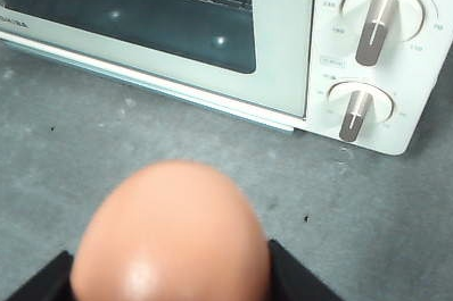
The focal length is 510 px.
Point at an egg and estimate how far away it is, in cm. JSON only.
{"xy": [171, 268], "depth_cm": 9.1}
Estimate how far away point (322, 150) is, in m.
0.377
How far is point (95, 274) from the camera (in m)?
0.096
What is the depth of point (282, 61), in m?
0.306
